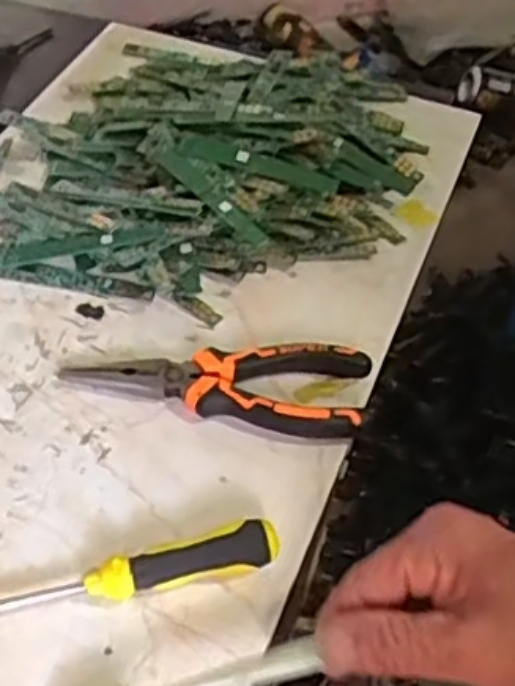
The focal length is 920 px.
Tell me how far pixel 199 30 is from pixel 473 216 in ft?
1.599

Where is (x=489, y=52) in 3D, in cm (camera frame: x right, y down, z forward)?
(29.3, -36.9, 120.7)

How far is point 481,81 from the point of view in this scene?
116.5 centimetres

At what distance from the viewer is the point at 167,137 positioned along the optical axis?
57.5 cm

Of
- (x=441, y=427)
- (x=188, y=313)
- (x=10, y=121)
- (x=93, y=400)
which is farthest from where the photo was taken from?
(x=441, y=427)

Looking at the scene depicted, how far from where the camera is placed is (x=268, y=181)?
560 millimetres

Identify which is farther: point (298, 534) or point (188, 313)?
point (188, 313)

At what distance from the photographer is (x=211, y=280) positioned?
53.8 cm

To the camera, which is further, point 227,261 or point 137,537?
point 227,261

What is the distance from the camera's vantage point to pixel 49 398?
0.474 metres

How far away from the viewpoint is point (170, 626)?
391 mm

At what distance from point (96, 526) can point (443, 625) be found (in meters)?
0.166

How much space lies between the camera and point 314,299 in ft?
1.775

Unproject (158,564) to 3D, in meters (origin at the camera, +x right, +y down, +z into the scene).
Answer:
(-0.044, 0.097, 0.398)

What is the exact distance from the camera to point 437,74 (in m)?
1.261

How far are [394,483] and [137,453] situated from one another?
1.647 feet

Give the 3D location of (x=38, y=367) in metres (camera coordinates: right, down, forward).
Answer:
(-0.118, 0.013, 0.488)

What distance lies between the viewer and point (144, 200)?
0.559 meters

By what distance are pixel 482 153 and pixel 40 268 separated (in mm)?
807

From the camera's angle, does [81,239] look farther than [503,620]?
Yes

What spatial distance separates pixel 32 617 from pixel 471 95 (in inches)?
38.35

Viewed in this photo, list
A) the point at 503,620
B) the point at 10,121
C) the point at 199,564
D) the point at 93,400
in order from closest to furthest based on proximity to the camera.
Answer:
the point at 503,620 < the point at 199,564 < the point at 93,400 < the point at 10,121

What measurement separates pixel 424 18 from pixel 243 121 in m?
0.753
